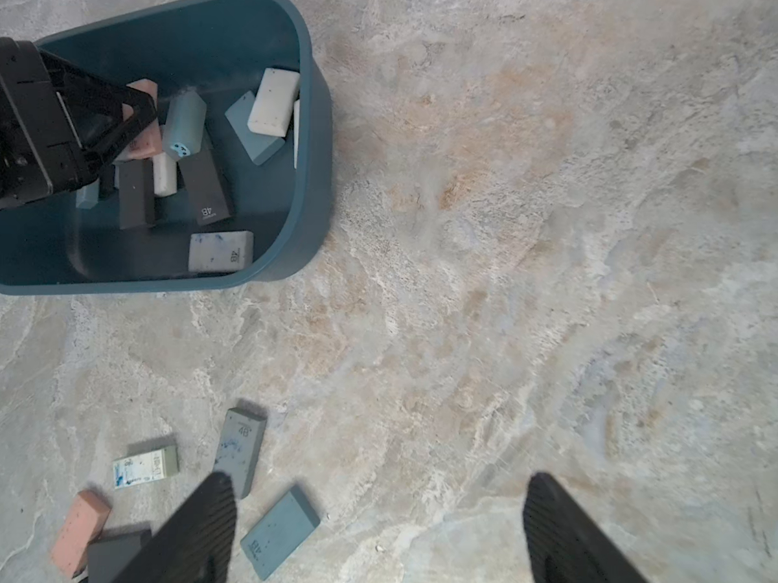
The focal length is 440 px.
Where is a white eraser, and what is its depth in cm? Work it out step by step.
Position in the image: (278, 85)
Endpoints: (265, 134), (282, 70)
Size in the image = √((282 − 265)² + (134 − 70)²) = 66 px
True size ≈ 4.5 cm
Depth = focal length × true size ÷ size in the image = 440 × 4.5 ÷ 66 = 30.0 cm
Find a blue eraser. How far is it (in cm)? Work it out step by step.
Position in the image: (291, 520)
Endpoints: (251, 562), (308, 503)
Size in the image = √((308 − 251)² + (562 − 503)²) = 82 px
True size ≈ 4.7 cm
Depth = focal length × true size ÷ size in the image = 440 × 4.7 ÷ 82 = 25.2 cm
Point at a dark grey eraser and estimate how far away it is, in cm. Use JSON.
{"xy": [136, 188], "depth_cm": 30.4}
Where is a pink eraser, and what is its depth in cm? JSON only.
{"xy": [89, 510], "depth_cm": 29.1}
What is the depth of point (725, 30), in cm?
23.6
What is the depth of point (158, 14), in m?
0.27
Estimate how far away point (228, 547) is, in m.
0.09
